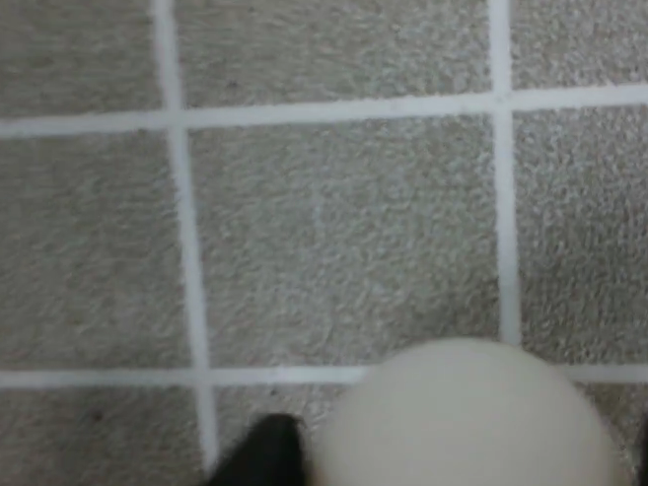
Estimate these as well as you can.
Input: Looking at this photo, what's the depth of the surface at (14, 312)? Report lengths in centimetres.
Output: 15.0 cm
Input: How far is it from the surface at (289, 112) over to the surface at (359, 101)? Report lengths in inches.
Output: 0.4 in
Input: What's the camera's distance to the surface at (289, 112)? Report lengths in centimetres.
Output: 13.2 cm
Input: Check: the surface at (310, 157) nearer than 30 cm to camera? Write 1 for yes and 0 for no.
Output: 1
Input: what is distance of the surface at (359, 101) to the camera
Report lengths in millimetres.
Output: 129 mm
